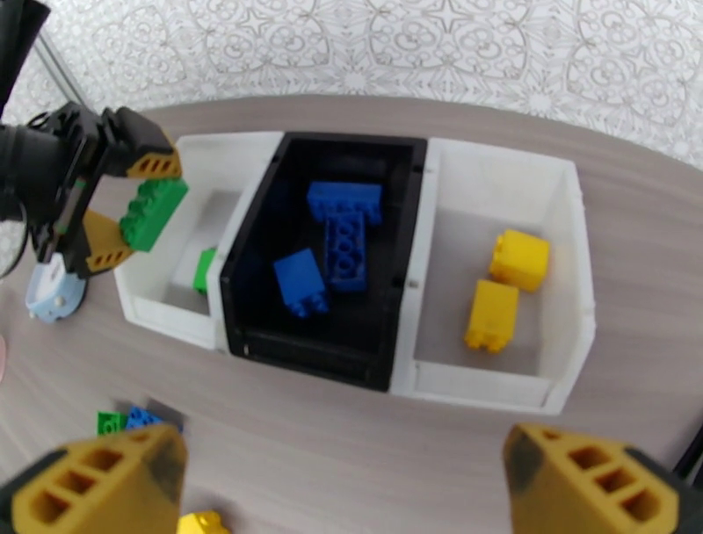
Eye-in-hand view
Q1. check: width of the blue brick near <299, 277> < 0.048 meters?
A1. Yes

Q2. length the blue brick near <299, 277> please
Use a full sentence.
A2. The longest measurement of the blue brick near <299, 277> is around 0.047 meters.

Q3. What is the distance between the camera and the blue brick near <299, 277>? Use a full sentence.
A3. The depth of the blue brick near <299, 277> is 0.275 meters.

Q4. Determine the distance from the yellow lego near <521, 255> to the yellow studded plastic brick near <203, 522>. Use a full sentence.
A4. The distance from the yellow lego near <521, 255> to the yellow studded plastic brick near <203, 522> is 0.310 meters.

